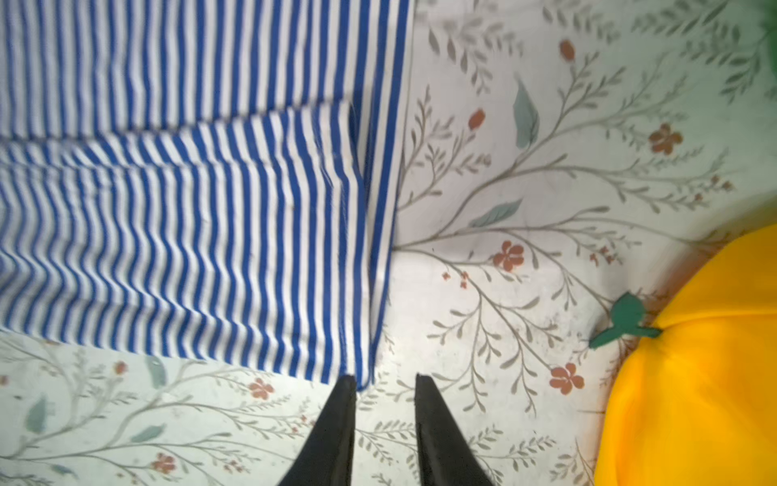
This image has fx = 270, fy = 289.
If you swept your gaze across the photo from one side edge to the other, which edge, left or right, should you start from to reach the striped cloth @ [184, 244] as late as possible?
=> right
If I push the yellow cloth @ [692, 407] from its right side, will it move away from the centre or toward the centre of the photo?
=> toward the centre
